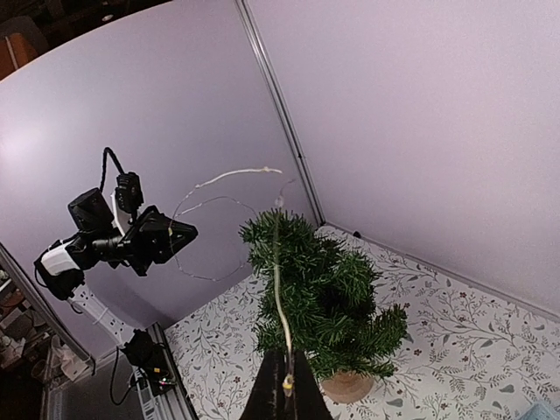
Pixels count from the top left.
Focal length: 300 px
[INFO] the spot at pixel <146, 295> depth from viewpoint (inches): 35.5
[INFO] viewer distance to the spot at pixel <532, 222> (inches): 17.6
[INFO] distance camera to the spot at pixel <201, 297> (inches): 39.2
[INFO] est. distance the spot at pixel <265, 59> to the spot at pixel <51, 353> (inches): 56.3
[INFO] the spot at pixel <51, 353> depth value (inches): 34.9
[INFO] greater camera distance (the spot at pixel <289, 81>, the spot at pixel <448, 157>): spot at pixel <289, 81>
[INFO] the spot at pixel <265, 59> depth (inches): 35.9
